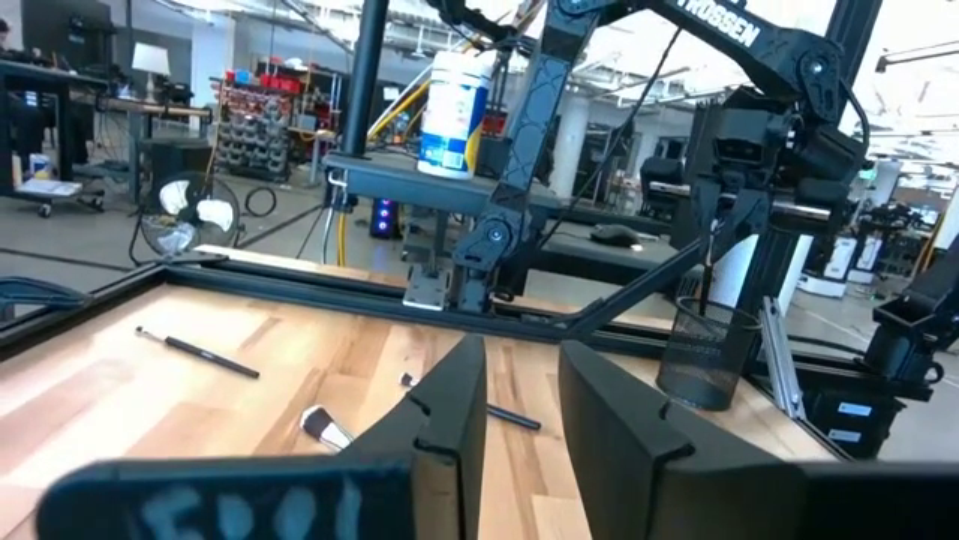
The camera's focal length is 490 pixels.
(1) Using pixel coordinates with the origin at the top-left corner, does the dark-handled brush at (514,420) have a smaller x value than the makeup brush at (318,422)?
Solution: no
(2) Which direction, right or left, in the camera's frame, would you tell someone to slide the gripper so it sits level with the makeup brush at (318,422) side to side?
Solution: left
